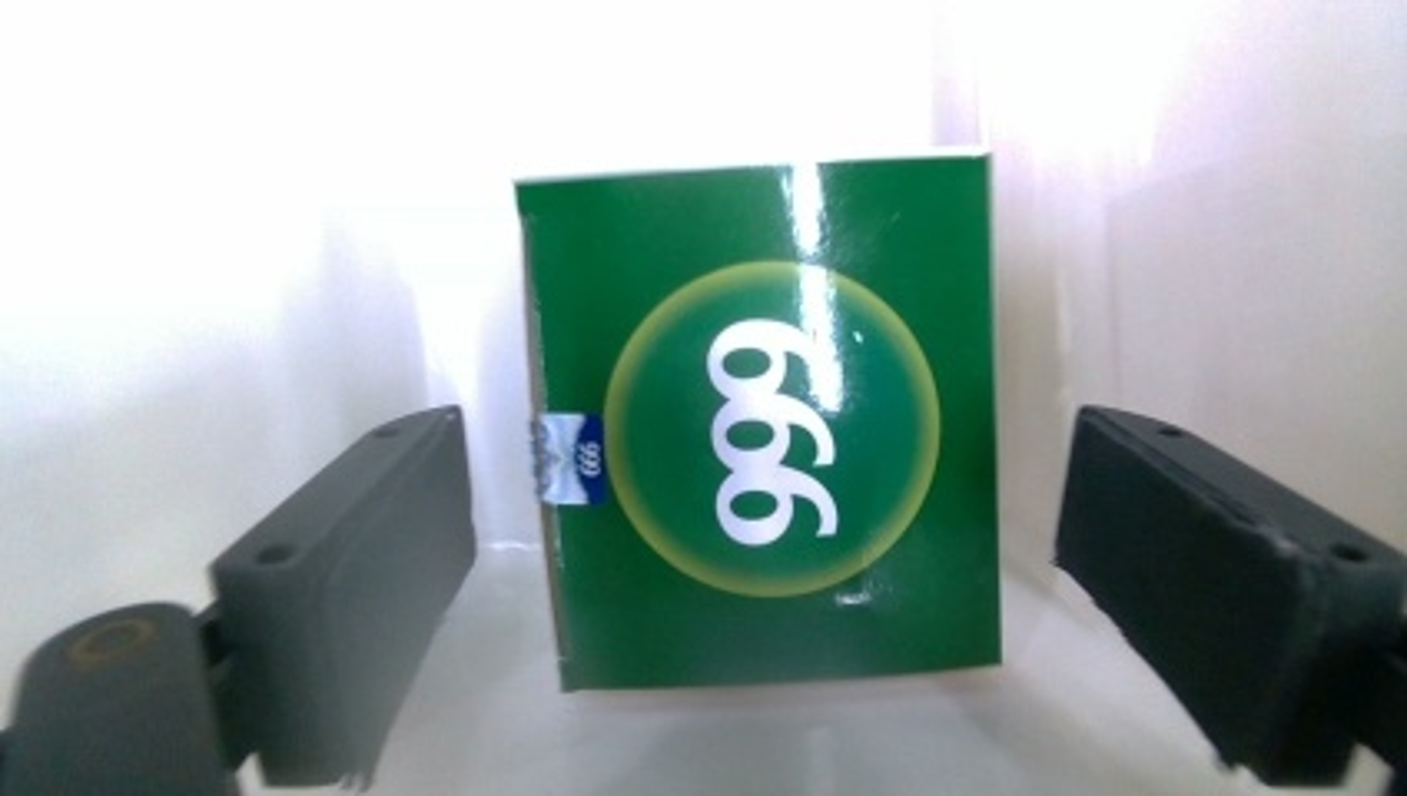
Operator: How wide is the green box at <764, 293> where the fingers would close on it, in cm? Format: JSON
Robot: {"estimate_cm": 7.5}
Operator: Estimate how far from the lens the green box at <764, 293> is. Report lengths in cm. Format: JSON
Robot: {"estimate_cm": 11.6}
